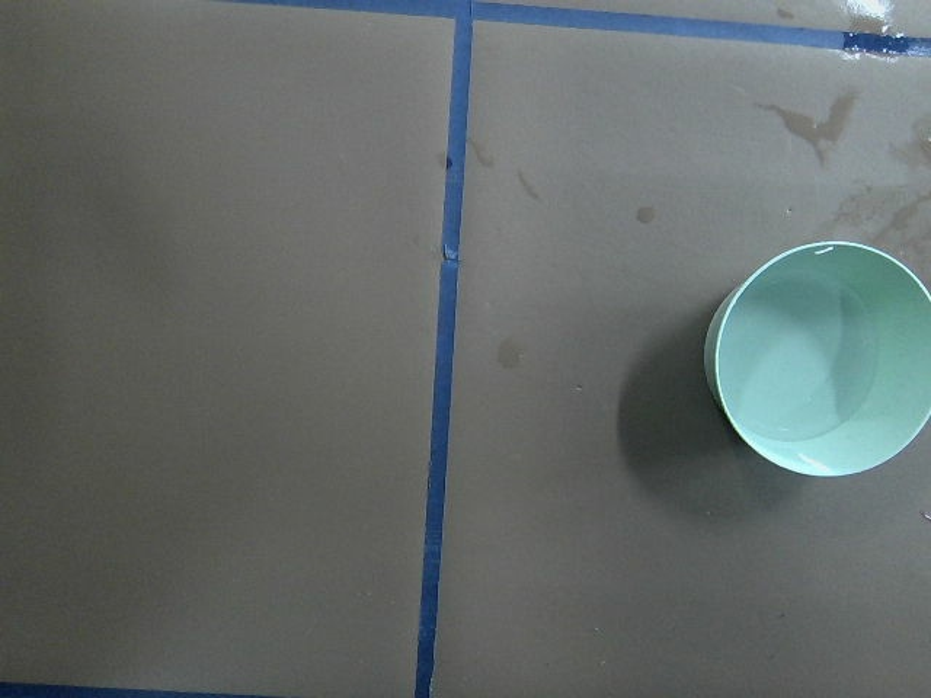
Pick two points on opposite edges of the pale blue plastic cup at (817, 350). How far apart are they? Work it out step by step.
Physical span ≈ 11.9 cm
Opposite edges: (817, 243), (817, 474)
Span in the image = 474 − 243 = 231 px
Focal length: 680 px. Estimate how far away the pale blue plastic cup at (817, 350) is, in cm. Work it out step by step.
Distance = focal length × physical span / span in the image = 680 × 11.9 / 231 = 35.0 cm
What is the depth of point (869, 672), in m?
0.394
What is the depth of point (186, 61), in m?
0.360
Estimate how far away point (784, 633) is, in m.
0.391
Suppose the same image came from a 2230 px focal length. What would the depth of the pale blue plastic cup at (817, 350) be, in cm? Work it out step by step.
Distance = focal length × physical span / span in the image = 2230 × 11.9 / 231 = 114.9 cm
